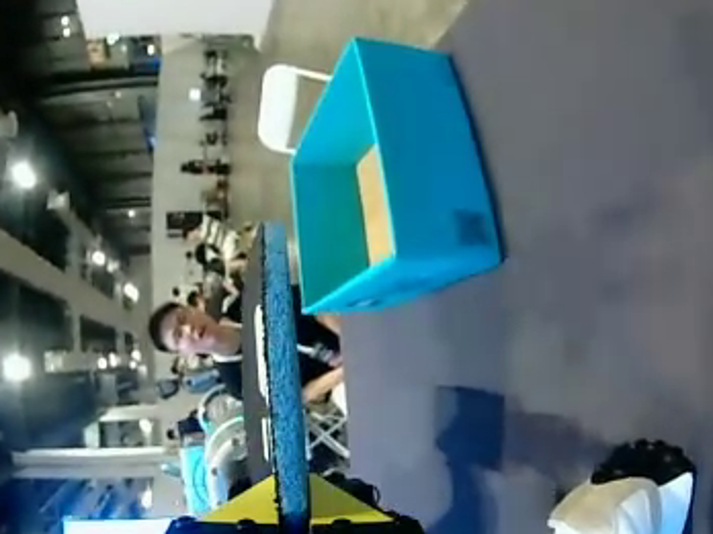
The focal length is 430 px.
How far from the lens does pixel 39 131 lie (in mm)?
5951

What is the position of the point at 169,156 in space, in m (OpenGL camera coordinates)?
(-3.187, 2.012, -6.862)

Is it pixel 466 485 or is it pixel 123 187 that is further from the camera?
pixel 123 187

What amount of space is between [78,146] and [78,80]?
1294mm

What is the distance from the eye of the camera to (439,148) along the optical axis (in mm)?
483

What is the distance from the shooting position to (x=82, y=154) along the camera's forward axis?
21.797 ft

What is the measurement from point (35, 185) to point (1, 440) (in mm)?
4406

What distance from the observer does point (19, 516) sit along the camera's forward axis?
434.9cm

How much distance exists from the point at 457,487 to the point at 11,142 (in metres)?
7.942

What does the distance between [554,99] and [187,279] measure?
23.619ft

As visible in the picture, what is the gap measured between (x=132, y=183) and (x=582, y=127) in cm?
810.7

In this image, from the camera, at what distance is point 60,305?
6172 millimetres

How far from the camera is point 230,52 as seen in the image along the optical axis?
21.185ft

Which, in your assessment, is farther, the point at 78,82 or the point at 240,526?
the point at 78,82

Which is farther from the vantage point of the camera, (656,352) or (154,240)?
(154,240)

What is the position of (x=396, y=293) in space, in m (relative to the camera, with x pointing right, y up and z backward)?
(0.057, -0.037, -0.612)

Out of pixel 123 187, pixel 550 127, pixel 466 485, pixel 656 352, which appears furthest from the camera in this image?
pixel 123 187

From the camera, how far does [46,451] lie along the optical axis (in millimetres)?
4958

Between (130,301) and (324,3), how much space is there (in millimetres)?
5936

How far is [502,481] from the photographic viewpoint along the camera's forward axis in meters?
0.453

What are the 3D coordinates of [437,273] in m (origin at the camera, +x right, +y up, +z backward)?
(0.094, -0.006, -0.497)

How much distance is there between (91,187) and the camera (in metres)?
6.853

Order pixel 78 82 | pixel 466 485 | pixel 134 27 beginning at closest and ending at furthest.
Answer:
pixel 466 485 < pixel 134 27 < pixel 78 82
